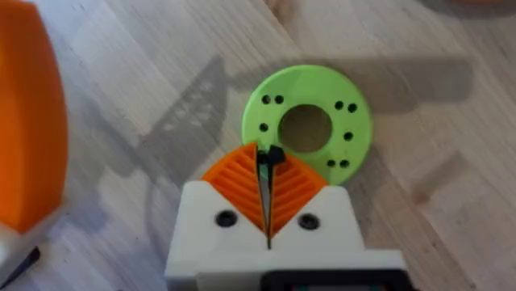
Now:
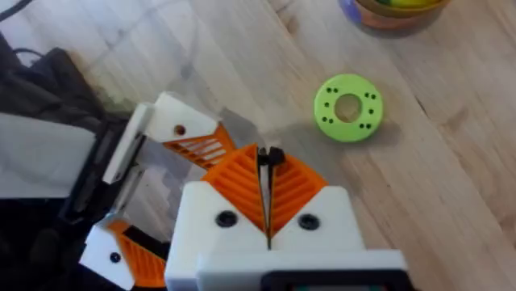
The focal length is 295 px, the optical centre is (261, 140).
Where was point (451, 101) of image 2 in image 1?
out of view
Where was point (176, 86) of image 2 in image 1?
[83, 137]
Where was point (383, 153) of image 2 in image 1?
[463, 235]
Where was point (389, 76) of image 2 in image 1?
[478, 93]
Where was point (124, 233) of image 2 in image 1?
out of view
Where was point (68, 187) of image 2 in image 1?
out of view
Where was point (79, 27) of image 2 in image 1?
out of view
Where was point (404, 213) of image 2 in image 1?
out of view
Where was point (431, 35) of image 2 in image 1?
out of view
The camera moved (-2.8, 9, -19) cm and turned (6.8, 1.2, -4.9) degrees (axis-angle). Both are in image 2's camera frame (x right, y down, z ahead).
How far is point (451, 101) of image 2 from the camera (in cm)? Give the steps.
Match in image 1: out of view, so can't triangulate
Estimated depth ≈ 38.9 cm
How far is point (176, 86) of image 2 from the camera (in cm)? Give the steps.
Match in image 1: (83, 137)
Lens distortion: small
With the camera's turn undone = (83, 137) rotated by (-6.8, -1.2, 4.9) degrees = (73, 157)
Disparity in x = 73 - 176 = -103 px
Pixels from centre = 73 - 261 = -188 px
Depth = (focal length · move right - pixels from centre · move ahead) / disparity = (295 · (-2.8) - (-188) · (-19)) / (-103) = (-826 - 3572) / (-103) = -4398 / (-103) = 42.7 cm
